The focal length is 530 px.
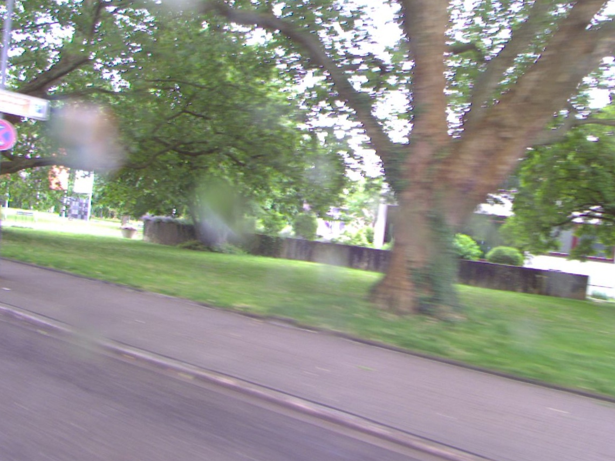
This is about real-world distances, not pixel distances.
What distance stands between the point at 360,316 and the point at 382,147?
126 inches

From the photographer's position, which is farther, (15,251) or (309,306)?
(15,251)

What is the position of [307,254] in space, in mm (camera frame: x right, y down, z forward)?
(54, 1376, 31601)

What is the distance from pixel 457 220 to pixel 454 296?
1.39 meters

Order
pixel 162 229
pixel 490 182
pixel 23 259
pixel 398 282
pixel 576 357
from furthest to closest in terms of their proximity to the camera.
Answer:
pixel 162 229, pixel 23 259, pixel 490 182, pixel 398 282, pixel 576 357

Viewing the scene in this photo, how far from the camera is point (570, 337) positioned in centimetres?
997

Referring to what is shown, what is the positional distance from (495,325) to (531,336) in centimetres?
62

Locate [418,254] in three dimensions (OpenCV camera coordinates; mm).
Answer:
(2077, 431, 9746)

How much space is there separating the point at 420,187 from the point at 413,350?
3290 millimetres

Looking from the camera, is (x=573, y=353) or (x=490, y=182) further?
(x=490, y=182)

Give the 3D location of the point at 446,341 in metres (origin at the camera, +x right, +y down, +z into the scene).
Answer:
(2.17, 1.67, 8.07)

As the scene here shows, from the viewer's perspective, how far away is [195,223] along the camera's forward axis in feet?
109

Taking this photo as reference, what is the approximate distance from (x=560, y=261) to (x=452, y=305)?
23955 millimetres

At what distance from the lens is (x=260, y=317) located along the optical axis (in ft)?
30.7

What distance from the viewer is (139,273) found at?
13.7 metres

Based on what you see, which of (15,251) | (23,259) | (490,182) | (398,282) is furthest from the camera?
(15,251)

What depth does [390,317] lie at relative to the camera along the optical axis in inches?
375

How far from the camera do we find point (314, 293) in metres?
13.1

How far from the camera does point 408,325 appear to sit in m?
8.73

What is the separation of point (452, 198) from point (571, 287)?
18.4m

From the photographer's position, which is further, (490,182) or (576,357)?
(490,182)

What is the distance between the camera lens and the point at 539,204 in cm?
2043

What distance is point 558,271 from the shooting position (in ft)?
84.7
